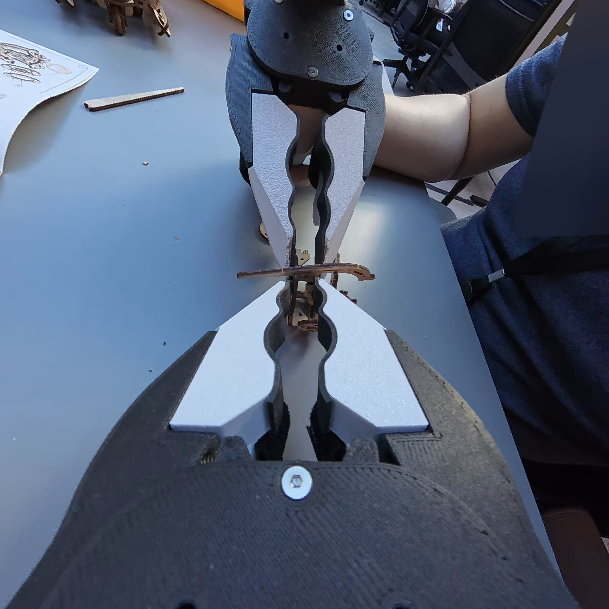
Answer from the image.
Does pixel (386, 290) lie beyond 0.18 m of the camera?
yes
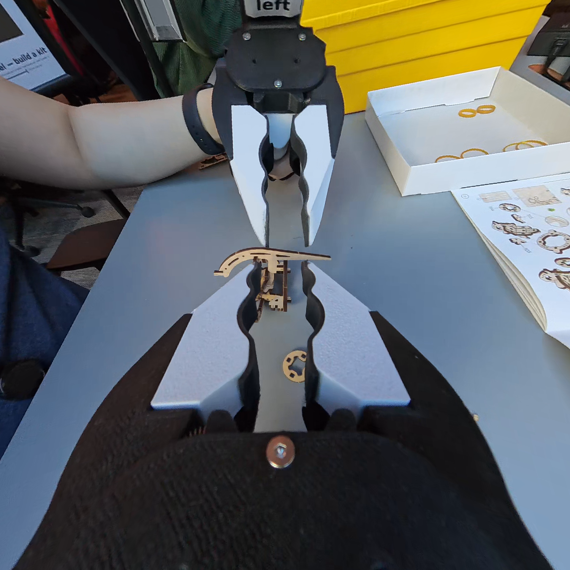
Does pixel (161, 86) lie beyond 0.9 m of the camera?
no
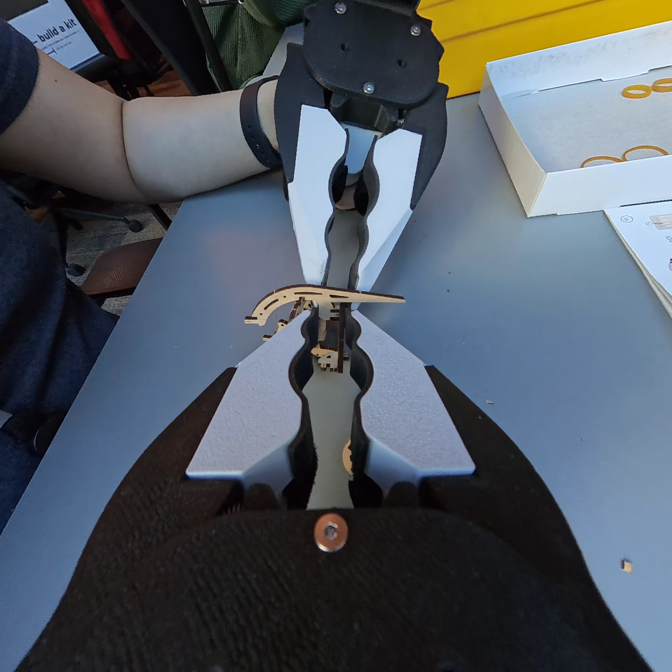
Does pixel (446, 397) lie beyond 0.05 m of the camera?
yes
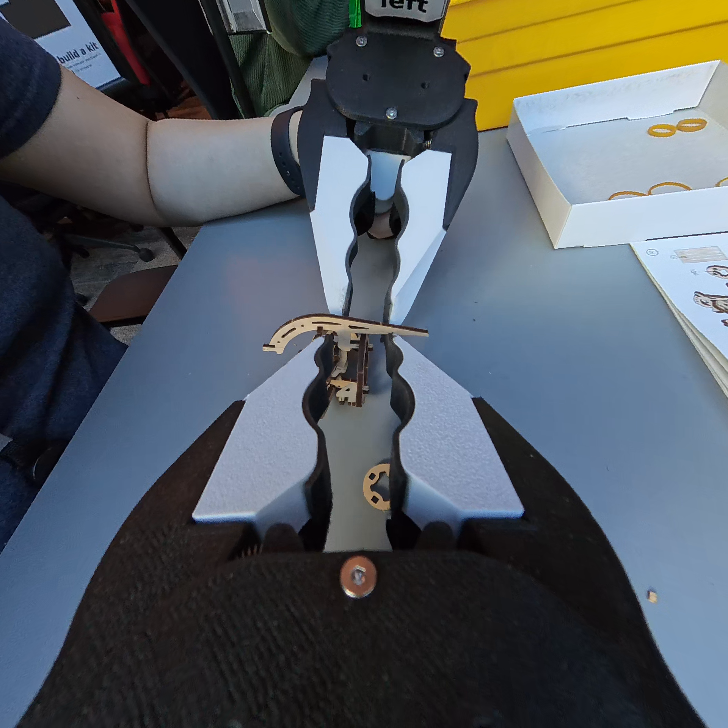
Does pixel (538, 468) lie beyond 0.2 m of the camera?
no
